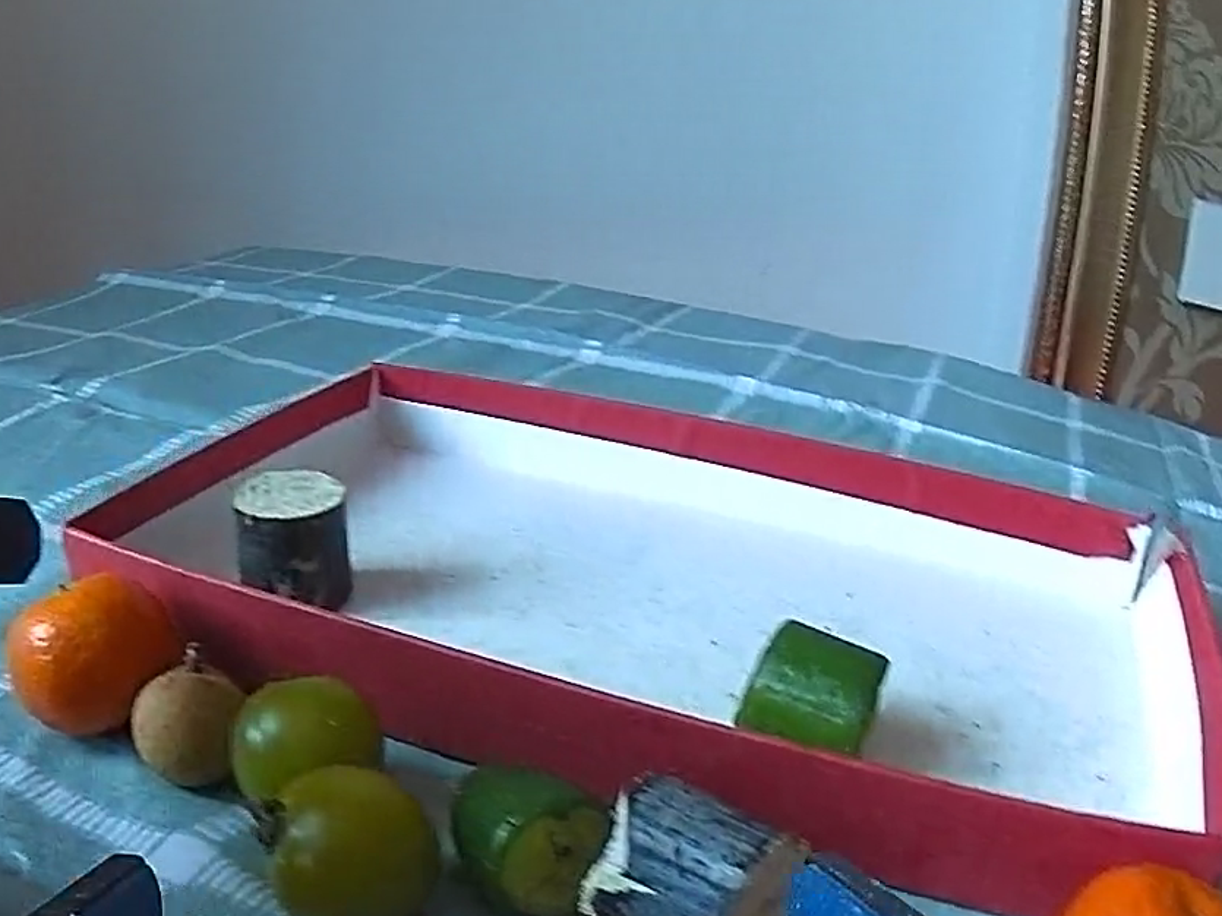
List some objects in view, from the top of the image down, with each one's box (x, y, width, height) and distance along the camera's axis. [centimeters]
wood log piece: [233, 470, 120, 140], 29.7 cm
green cucumber piece: [733, 620, 157, 135], 24.8 cm
green tomato: [230, 676, 153, 127], 22.4 cm

